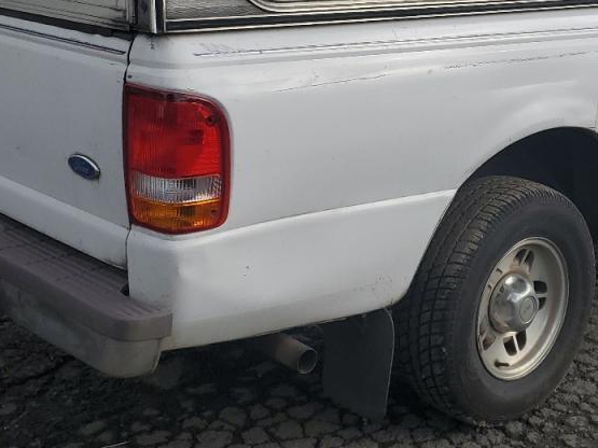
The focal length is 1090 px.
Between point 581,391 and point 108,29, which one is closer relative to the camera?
point 108,29

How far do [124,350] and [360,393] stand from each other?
884 millimetres

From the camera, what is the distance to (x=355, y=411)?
3.43 meters

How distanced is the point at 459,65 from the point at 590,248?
92 centimetres

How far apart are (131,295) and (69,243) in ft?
1.06

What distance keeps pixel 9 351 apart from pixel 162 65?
1.87 meters

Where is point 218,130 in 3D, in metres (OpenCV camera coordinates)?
(-0.19, -0.22, 2.64)

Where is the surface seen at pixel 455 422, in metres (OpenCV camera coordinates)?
(0.51, 0.64, 3.59)

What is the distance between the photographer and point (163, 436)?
3.55 m

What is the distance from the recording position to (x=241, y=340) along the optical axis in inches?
126

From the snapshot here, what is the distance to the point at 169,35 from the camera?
2.65 metres

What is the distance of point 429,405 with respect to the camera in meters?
3.53

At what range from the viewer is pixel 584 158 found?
3807 millimetres

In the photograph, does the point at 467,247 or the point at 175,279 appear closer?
the point at 175,279

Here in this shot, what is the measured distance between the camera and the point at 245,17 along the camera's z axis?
9.11ft

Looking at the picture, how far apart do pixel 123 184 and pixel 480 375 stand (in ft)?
4.25

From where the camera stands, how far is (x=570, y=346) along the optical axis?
145 inches

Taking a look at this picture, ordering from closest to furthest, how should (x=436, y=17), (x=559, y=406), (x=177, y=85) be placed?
(x=177, y=85) < (x=436, y=17) < (x=559, y=406)

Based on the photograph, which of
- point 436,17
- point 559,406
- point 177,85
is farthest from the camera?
point 559,406

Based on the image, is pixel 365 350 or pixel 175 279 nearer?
pixel 175 279

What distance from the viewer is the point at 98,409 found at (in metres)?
3.71

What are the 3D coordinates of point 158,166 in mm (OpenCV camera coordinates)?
(-332, -140, 2662)

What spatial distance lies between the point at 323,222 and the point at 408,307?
0.55m
